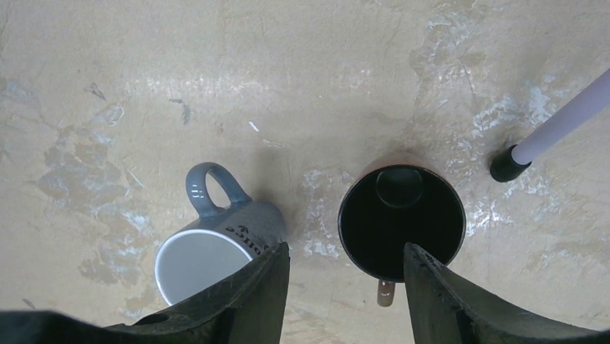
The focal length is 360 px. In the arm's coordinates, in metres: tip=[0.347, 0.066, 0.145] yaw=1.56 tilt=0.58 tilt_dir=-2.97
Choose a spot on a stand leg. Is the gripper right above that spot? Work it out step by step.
Stand leg: pixel (583, 109)
Going straight down, the gripper lands at: (360, 219)
Offset right in the image ≈ 0.111 m
Offset up in the image ≈ 0.064 m
Image right, in the arm's axes = (cos(yaw), sin(yaw)) = (cos(1.56), sin(1.56)) = (0.011, 1.000)
Image up, in the arm's axes = (-sin(yaw), cos(yaw)) = (-1.000, 0.011)
Move = offset right × image right + offset up × image up = 0.111 × (0.011, 1.000) + 0.064 × (-1.000, 0.011) = (-0.063, 0.112) m
New position = tip + move = (0.347, 0.066) + (-0.063, 0.112) = (0.284, 0.178) m
Distance to move = √((-0.063)² + 0.112²) = 0.129 m
Lined up (within 0.02 m)? 0.129 ≥ 0.02, so no
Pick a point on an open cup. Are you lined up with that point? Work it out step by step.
Open cup: pixel (400, 219)
Going straight down, the gripper lands at: (360, 219)
Offset right in the image ≈ 0.025 m
Offset up in the image ≈ -0.013 m
Image right, in the arm's axes = (cos(yaw), sin(yaw)) = (cos(1.56), sin(1.56)) = (0.011, 1.000)
Image up, in the arm's axes = (-sin(yaw), cos(yaw)) = (-1.000, 0.011)
Move = offset right × image right + offset up × image up = 0.025 × (0.011, 1.000) + (-0.013) × (-1.000, 0.011) = (0.013, 0.025) m
New position = tip + move = (0.347, 0.066) + (0.013, 0.025) = (0.360, 0.091) m
Distance to move = √(0.013² + 0.025²) = 0.028 m
Lined up (within 0.02 m)? 0.028 ≥ 0.02, so no
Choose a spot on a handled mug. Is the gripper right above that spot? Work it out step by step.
Handled mug: pixel (213, 242)
Going straight down, the gripper lands at: (360, 219)
Offset right in the image ≈ -0.083 m
Offset up in the image ≈ -0.010 m
Image right, in the arm's axes = (cos(yaw), sin(yaw)) = (cos(1.56), sin(1.56)) = (0.011, 1.000)
Image up, in the arm's axes = (-sin(yaw), cos(yaw)) = (-1.000, 0.011)
Move = offset right × image right + offset up × image up = -0.083 × (0.011, 1.000) + (-0.010) × (-1.000, 0.011) = (0.009, -0.083) m
New position = tip + move = (0.347, 0.066) + (0.009, -0.083) = (0.356, -0.017) m
Distance to move = √(0.009² + (-0.083)²) = 0.083 m
Lined up (within 0.02 m)? 0.083 ≥ 0.02, so no
